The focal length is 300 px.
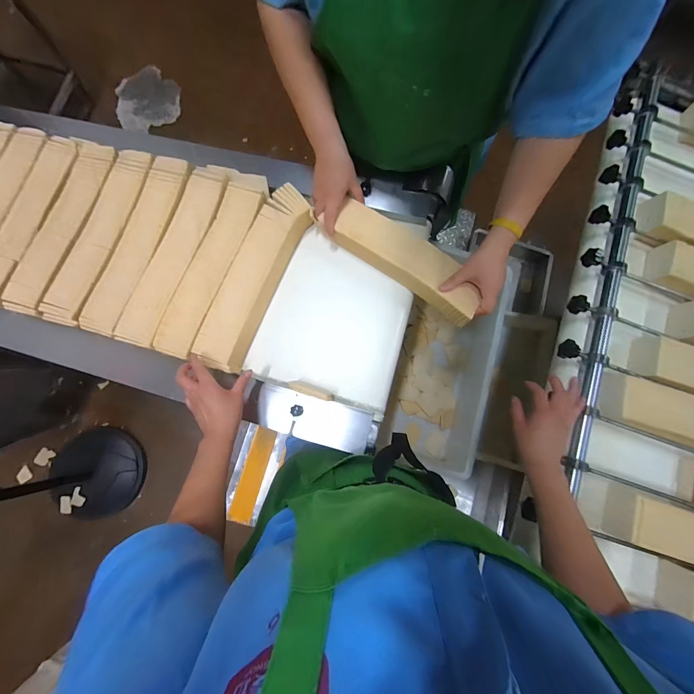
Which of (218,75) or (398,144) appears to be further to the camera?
(218,75)

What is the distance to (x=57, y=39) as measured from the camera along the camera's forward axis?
4.796ft

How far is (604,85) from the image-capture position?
39.8 centimetres

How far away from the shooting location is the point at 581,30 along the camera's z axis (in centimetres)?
36.7

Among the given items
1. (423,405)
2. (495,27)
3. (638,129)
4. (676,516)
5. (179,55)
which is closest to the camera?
(495,27)

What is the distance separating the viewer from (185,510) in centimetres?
37.2

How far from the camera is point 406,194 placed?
0.65 meters

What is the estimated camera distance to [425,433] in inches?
38.81

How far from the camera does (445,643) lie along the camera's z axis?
181 mm

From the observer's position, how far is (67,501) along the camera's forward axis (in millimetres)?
1368

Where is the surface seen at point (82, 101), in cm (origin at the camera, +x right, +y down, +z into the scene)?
(-142.6, -132.2, 163.7)

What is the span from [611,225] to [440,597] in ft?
2.44

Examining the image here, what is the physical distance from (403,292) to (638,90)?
2.351 feet

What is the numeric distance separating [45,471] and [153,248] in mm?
1545

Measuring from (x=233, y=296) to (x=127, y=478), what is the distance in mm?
1399

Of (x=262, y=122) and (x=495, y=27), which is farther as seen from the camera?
(x=262, y=122)

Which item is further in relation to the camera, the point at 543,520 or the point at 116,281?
the point at 116,281

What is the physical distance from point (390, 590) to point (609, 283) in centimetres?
65.9

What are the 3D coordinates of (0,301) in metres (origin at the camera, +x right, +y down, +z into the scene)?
(-0.688, -0.089, 0.603)

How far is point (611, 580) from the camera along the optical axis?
365 mm

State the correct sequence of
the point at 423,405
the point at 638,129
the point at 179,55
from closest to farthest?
the point at 638,129, the point at 423,405, the point at 179,55

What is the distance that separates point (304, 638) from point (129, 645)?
5.01 inches

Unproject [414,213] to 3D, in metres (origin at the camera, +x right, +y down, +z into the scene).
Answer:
(0.141, -0.281, 0.638)
